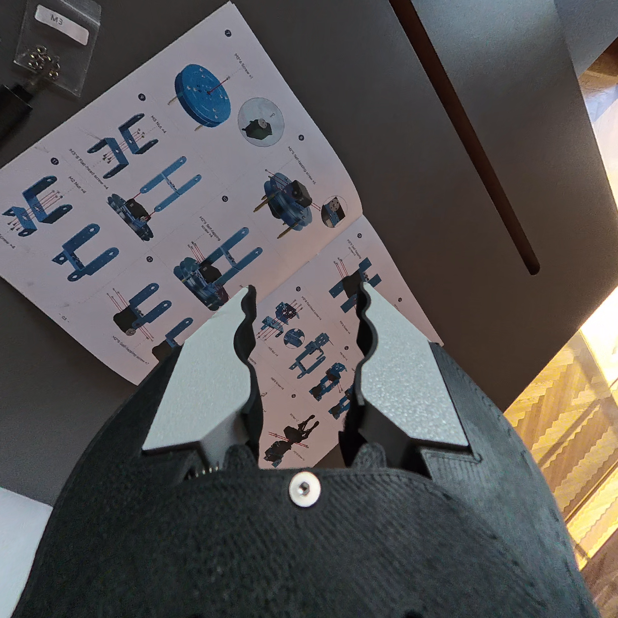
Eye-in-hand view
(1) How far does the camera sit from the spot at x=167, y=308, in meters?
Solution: approximately 0.241 m
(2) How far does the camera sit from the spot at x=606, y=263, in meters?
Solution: approximately 0.414 m
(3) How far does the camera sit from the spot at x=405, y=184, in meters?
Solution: approximately 0.288 m
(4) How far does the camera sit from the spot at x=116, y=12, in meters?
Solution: approximately 0.194 m
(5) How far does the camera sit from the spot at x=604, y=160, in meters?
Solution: approximately 1.932 m
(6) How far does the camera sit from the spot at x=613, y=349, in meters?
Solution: approximately 2.500 m
